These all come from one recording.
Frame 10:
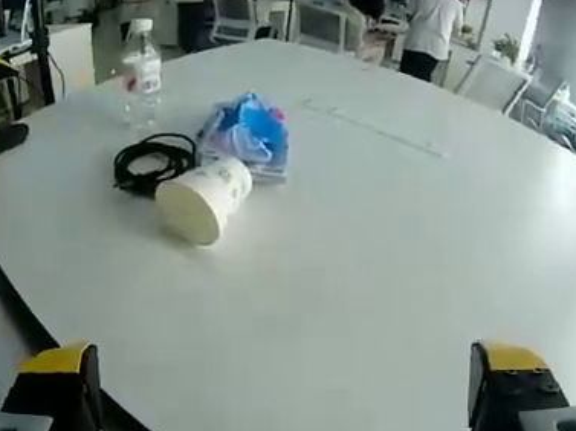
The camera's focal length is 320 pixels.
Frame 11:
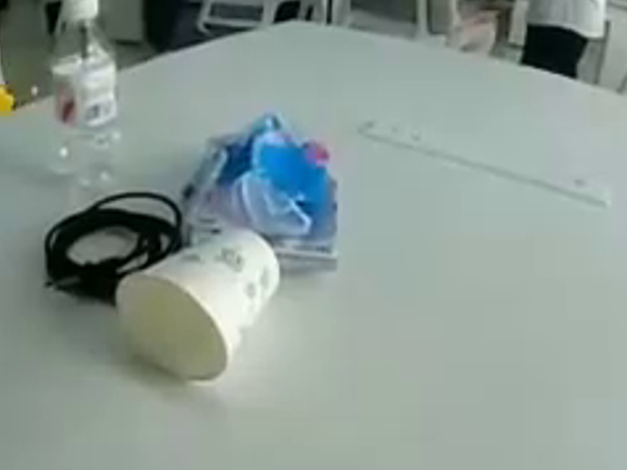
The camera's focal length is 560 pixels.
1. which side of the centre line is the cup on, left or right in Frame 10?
left
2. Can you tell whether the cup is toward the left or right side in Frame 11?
left
